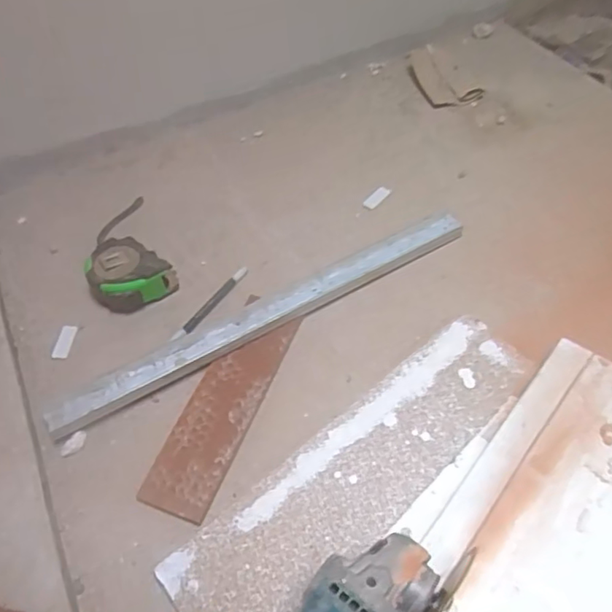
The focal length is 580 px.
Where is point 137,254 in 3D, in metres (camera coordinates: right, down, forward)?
(-0.192, -0.058, 0.664)

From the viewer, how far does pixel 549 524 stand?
0.470m

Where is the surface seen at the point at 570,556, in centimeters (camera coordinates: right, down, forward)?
(20.6, 19.6, 45.4)

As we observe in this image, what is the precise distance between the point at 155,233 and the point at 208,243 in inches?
2.81

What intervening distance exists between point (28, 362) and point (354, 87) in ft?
2.016

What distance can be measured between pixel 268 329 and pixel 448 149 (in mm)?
387

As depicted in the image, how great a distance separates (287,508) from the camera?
1.675ft

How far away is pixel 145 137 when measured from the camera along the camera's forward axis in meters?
0.843

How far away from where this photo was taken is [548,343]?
59.3cm

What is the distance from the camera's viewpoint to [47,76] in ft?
2.260

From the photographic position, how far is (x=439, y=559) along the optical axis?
1.498 ft

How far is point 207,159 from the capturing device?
81.9cm

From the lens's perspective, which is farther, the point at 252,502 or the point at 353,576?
the point at 252,502

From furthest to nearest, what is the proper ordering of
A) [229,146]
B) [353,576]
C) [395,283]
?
[229,146] > [395,283] > [353,576]

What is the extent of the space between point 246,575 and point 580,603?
0.846 ft

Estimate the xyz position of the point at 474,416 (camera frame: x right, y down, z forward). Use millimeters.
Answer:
(159, 105, 551)

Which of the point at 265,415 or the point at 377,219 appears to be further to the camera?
the point at 377,219

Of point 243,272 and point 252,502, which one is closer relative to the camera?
point 252,502

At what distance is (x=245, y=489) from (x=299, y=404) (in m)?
0.100

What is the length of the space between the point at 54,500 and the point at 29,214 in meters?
0.410

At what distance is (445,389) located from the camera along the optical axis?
57.1cm

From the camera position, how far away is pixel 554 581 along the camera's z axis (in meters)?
0.446

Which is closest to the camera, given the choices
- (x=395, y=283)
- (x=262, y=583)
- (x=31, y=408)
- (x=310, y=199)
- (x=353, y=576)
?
(x=353, y=576)
